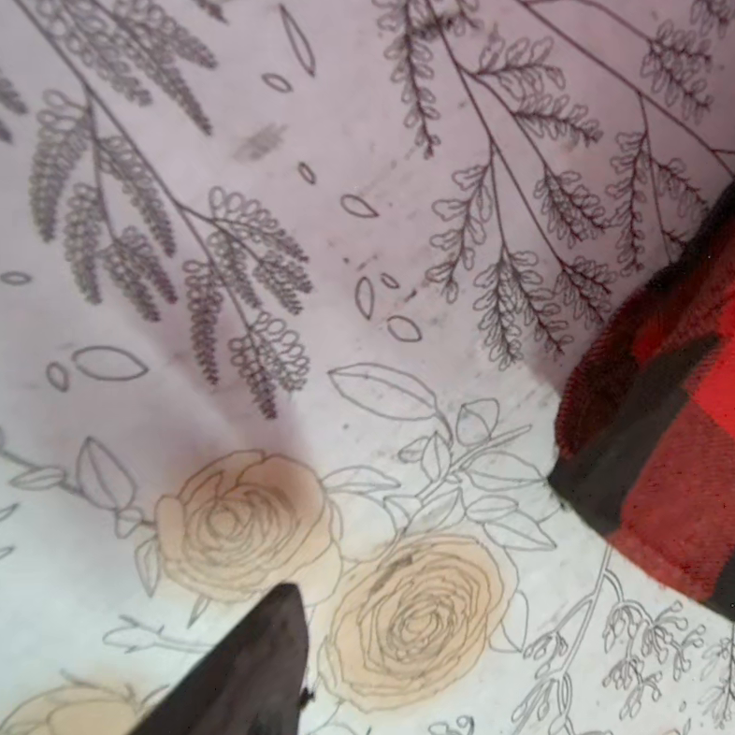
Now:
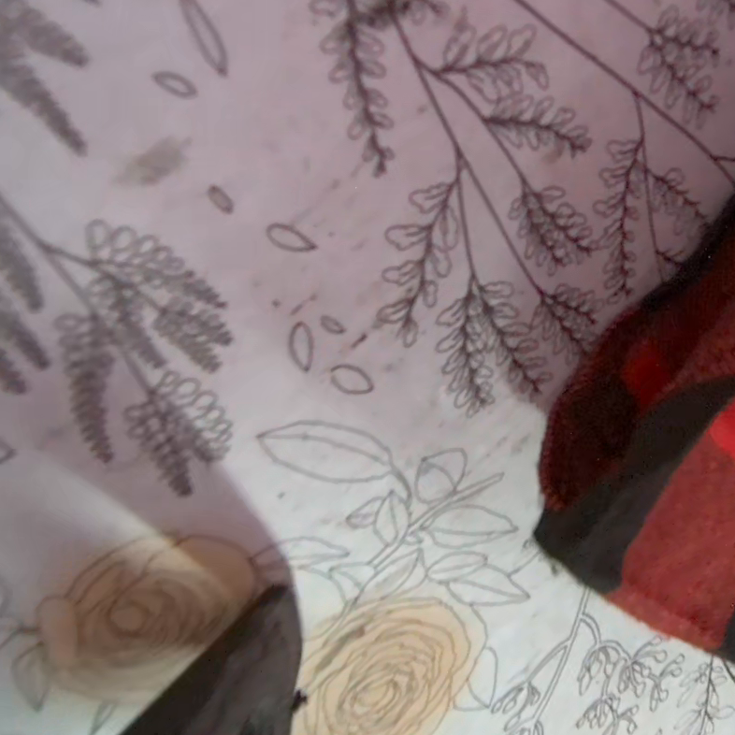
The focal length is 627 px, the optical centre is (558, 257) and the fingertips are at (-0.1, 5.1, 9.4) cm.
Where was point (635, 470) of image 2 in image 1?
[627, 420]
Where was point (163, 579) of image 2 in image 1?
[251, 490]
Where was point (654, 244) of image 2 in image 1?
[660, 225]
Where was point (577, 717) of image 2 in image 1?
[603, 675]
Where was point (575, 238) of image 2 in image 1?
[590, 216]
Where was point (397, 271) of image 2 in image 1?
[442, 238]
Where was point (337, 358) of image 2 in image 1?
[392, 310]
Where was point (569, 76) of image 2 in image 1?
[583, 78]
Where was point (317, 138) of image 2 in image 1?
[380, 126]
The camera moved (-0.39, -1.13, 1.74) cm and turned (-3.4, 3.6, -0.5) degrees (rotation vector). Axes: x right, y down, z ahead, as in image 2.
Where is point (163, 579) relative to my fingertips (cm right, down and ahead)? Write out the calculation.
In image 1: (251, 490)
Lens distortion: small
Without the rotation = (251, 490) rotated by (3.4, -3.6, 0.5) degrees = (206, 453)
Shift in y = 453 - 579 = -126 px
Pixels from centre = 453 - 257 = 196 px
Depth = (focal length × move down - pixels from centre × move ahead) / shift = (627 × (-1.13) - 196 × 1.74) / (-126) = (-708.51 - 341.04) / (-126) = -1049.55 / (-126) = 8.3 cm
Right of the camera ≈ -5.2 cm
Down from the camera ≈ 4.0 cm
From the fingertips = (right, down, depth) - fingertips = (-5.2, 4.0, 8.3) - (-0.1, 5.1, 9.4) = (-5.1, -1.1, -1.1) cm
Between the fingers? no
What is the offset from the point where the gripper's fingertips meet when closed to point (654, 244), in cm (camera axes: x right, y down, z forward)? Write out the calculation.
In image 1: (660, 225)
Lens distortion: small
Without the rotation = (660, 225) rotated by (3.4, -3.6, 0.5) degrees = (621, 189)
Shift in y = 189 - 244 = -55 px
Pixels from centre = 189 - 257 = -68 px
Depth = (focal length × move down - pixels from centre × move ahead) / shift = (627 × (-1.13) - (-68) × 1.74) / (-55) = (-708.51 - (-118.32)) / (-55) = -590.19 / (-55) = 10.7 cm
Right of the camera = (x - centre x) × depth / focal length = (654 - 558) × 10.7 / 627 = 1.6 cm
Down from the camera = (y - centre y) × depth / focal length = (244 - 257) × 10.7 / 627 = -0.2 cm
From the fingertips = (right, down, depth) - fingertips = (1.6, -0.2, 10.7) - (-0.1, 5.1, 9.4) = (1.7, -5.3, 1.3) cm
Between the fingers? no
